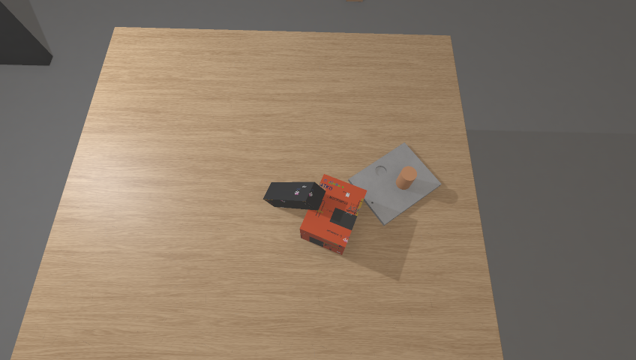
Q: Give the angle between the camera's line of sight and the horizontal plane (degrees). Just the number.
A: 67
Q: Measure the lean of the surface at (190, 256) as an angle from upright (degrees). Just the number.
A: 90
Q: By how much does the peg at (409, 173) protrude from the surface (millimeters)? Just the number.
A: 55
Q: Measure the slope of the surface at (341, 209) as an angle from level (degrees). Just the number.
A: 0
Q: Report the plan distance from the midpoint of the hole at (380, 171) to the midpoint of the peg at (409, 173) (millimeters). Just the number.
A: 58
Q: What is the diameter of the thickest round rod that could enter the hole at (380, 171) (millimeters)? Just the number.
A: 27
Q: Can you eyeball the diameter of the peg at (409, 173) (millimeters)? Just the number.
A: 34
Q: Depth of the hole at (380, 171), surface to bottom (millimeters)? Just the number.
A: 5
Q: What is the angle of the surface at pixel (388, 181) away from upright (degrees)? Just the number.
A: 90
